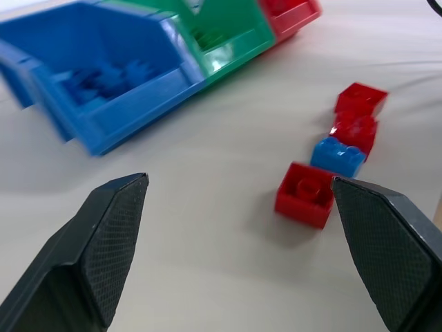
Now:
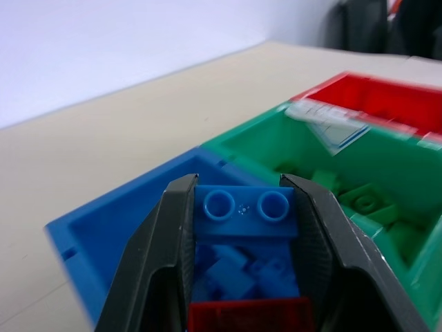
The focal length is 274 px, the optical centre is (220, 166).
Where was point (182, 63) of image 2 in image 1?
out of view
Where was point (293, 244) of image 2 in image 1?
on the gripper
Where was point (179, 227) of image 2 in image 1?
on the gripper
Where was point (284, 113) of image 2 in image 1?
out of view
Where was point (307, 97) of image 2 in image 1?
out of view
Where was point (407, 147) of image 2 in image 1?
out of view
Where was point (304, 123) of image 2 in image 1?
out of view
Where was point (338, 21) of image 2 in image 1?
out of view
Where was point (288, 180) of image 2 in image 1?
on the gripper
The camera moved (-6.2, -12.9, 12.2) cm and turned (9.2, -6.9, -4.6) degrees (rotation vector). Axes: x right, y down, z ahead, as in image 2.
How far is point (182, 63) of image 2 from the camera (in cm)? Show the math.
In image 1: out of view, so can't triangulate
Depth ~ 64.1 cm
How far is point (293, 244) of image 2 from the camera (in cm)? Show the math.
In image 1: it moves with the camera, so can't triangulate
Depth ~ 8.6 cm
